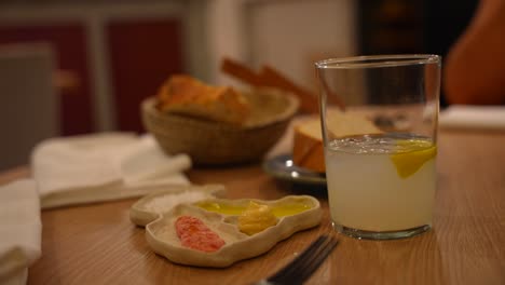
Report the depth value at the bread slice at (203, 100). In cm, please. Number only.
85.9
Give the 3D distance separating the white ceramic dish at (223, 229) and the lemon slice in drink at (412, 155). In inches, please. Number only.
5.7
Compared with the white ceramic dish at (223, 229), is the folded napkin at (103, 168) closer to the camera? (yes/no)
no
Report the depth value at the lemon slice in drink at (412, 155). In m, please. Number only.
0.642
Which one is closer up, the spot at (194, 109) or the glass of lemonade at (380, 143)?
glass of lemonade at (380, 143)
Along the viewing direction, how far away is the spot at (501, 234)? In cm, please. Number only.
64.7
